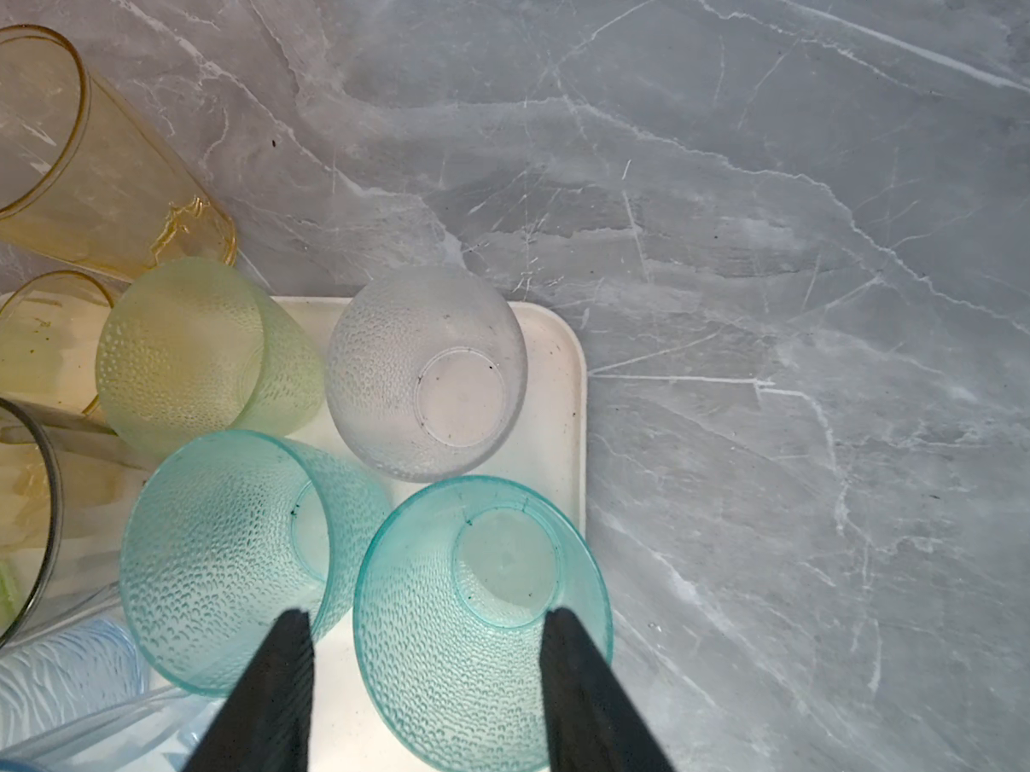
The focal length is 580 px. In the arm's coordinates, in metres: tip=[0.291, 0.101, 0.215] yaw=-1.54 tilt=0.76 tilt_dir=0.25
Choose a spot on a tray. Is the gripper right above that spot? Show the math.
Tray: pixel (559, 364)
Where the gripper would land: (515, 532)
Offset right in the image ~ 0.026 m
Offset up in the image ~ 0.077 m
Image right, in the arm's axes = (cos(yaw), sin(yaw)) = (cos(-1.54), sin(-1.54)) = (0.031, -1.000)
Image up, in the arm's axes = (-sin(yaw), cos(yaw)) = (1.000, 0.031)
Move = offset right * image right + offset up * image up = 0.026 * (0.031, -1.000) + 0.077 * (1.000, 0.031) = (0.078, -0.024) m
Target = tip + move = (0.291, 0.101) + (0.078, -0.024) = (0.369, 0.077) m
Distance to move = sqrt(0.078**2 + (-0.024)**2) = 0.082 m
Lined up (within 0.02 m)? 0.082 >= 0.02, so no
